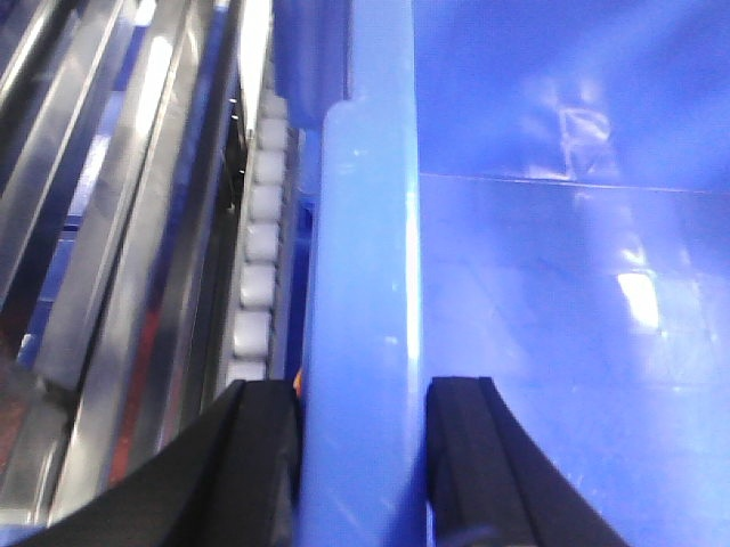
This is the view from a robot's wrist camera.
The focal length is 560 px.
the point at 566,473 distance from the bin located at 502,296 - 0.09 m
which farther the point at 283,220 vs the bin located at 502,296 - the point at 283,220
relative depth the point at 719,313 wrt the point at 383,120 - 0.19 m
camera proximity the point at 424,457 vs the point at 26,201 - the point at 424,457
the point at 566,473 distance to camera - 0.27 m
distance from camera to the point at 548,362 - 0.29 m
